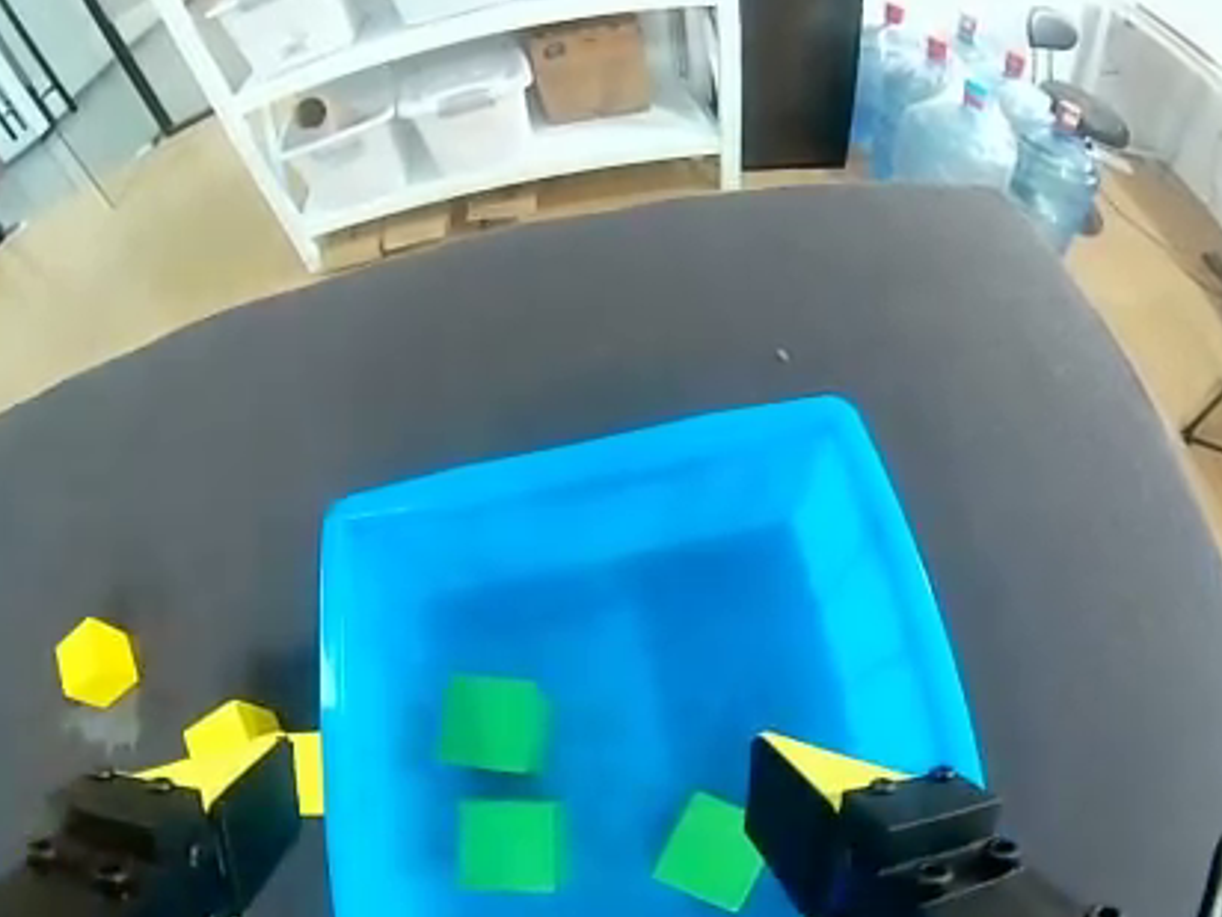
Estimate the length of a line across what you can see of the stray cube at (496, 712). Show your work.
Actual size ~ 3.1 cm
Endpoints: (489, 771), (501, 676)
Size in the image = sqrt((501 - 489)**2 + (771 - 676)**2) = 96 px
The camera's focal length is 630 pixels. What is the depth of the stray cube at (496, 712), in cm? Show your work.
Distance = focal length * actual size / size in the image = 630 * 3.1 / 96 = 20.3 cm
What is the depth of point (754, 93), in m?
1.175
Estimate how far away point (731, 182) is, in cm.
133.9
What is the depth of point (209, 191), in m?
1.952
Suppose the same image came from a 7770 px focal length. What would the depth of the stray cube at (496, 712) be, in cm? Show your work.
Distance = focal length * actual size / size in the image = 7770 * 3.1 / 96 = 250.9 cm
